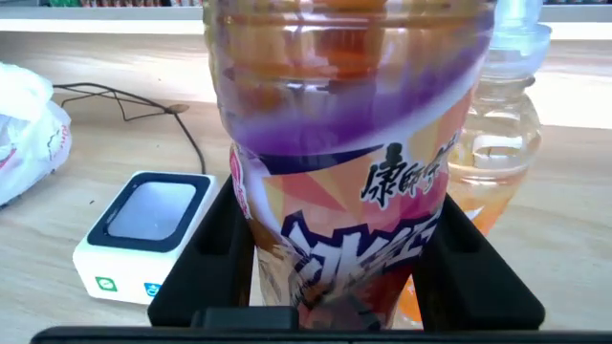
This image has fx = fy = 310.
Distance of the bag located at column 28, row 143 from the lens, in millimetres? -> Depth: 398 mm.
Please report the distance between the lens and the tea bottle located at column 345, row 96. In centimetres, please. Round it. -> I'd estimate 6 cm.
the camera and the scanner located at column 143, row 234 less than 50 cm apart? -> yes
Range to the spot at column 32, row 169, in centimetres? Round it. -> About 40 cm.
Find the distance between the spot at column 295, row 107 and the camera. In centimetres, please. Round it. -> Around 6 cm.
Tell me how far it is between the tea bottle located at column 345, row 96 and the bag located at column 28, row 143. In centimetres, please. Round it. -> It's about 50 cm.
